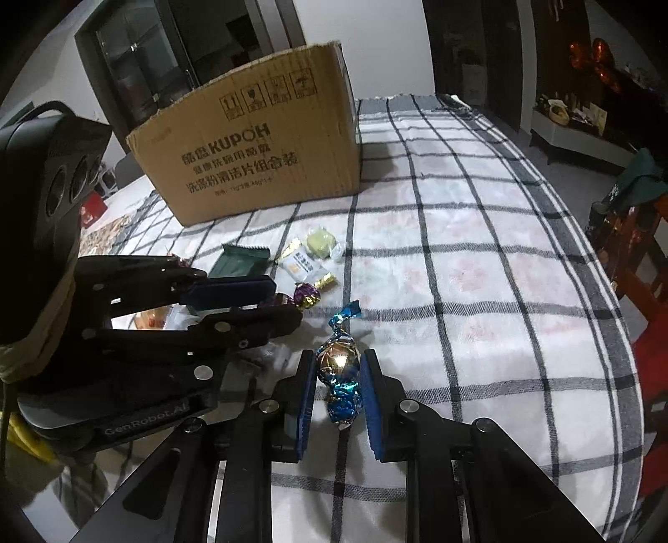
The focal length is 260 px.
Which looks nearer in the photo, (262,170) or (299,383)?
(299,383)

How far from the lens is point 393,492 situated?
0.10 m

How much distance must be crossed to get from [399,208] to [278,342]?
151 millimetres

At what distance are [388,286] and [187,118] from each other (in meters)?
0.23

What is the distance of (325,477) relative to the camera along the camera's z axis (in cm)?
10.8

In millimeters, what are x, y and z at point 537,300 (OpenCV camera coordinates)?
(135, 8, 136)

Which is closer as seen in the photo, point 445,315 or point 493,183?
point 445,315

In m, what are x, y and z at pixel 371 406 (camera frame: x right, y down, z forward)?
(0.012, 0.042, 0.085)

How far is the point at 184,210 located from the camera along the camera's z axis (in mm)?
263

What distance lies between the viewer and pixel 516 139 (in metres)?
1.64

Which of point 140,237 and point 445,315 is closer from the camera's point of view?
point 445,315

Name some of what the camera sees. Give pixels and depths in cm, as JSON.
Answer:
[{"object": "checked tablecloth", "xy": [459, 259], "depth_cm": 17.0}, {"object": "blue-wrapped candy", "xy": [339, 364], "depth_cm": 11.6}, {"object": "open cardboard box", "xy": [259, 146], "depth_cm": 19.6}]

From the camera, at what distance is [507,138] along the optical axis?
262 mm

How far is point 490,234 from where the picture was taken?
6.97 inches

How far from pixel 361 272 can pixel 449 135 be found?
27.1 cm

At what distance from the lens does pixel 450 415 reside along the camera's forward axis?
4.49 inches

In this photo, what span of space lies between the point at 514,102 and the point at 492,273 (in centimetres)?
286.9

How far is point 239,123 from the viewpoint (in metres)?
0.17
